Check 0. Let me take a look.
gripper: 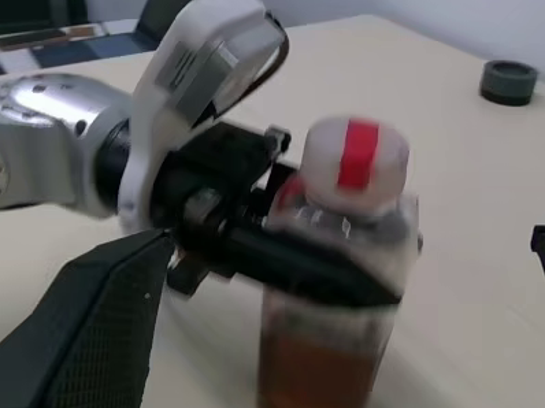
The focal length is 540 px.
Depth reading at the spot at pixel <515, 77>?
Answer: 622 mm
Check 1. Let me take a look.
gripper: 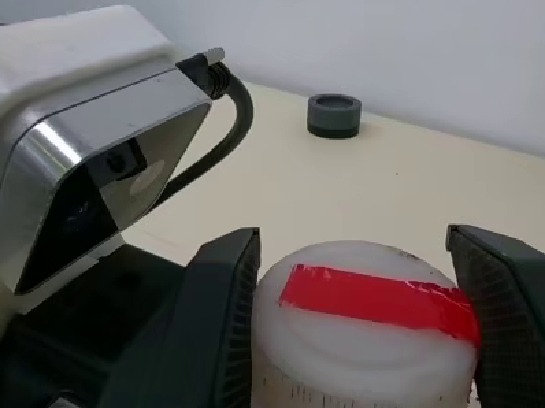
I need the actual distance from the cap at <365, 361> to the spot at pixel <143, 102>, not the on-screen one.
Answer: 63 mm
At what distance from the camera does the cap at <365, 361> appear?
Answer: 78 mm
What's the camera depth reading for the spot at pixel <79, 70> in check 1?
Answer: 99 mm
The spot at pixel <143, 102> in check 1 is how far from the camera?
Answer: 105 mm
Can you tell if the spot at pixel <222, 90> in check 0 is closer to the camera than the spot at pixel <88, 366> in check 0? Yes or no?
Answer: no
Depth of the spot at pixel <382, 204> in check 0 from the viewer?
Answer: 208 mm
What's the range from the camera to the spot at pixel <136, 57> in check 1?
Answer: 108 mm
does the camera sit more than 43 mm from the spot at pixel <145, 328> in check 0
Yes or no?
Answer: yes
